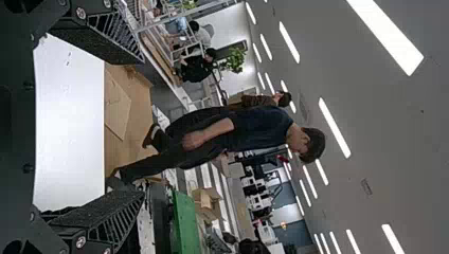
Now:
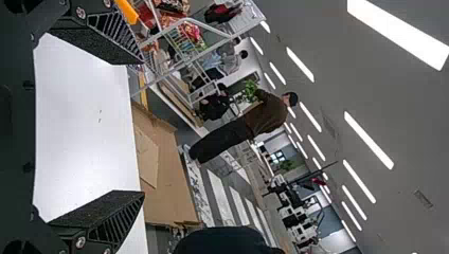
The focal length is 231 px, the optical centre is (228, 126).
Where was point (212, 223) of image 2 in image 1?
[175, 181]
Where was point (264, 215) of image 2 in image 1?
[226, 181]
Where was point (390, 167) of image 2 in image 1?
[347, 156]
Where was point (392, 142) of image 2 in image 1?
[354, 134]
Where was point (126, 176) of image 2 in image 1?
[90, 125]
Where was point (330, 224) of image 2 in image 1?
[285, 198]
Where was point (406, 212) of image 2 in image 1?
[350, 196]
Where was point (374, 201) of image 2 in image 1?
[327, 183]
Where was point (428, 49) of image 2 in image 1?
[405, 53]
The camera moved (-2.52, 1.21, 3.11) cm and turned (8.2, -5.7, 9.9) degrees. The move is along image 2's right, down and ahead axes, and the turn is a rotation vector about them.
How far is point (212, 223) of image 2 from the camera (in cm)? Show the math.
Match in image 1: (175, 181)
Lens distortion: small
Without the rotation = (175, 181) rotated by (-8.2, 5.7, -9.9) degrees = (210, 223)
Parallax in x = 210 − 212 = -2 px, too small to triangulate
Depth ≈ 290.0 cm
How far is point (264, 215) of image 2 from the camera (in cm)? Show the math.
Match in image 1: (226, 181)
Lens distortion: small
Without the rotation = (226, 181) rotated by (-8.2, 5.7, -9.9) degrees = (262, 215)
Parallax in x = 262 − 264 = -2 px, too small to triangulate
Depth ≈ 627.4 cm
